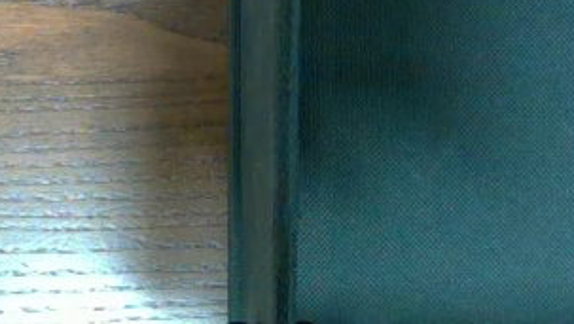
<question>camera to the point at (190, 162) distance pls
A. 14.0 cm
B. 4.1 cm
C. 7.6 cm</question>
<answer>A</answer>
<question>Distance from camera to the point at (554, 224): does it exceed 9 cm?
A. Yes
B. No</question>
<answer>A</answer>
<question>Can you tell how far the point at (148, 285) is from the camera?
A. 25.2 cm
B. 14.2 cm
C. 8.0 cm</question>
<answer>B</answer>
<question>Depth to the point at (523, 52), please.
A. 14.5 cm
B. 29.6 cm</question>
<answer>A</answer>
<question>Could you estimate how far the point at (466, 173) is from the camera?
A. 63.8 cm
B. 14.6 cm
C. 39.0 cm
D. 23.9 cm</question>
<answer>B</answer>
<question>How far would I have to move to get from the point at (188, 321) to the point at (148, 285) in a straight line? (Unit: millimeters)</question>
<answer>13 mm.</answer>
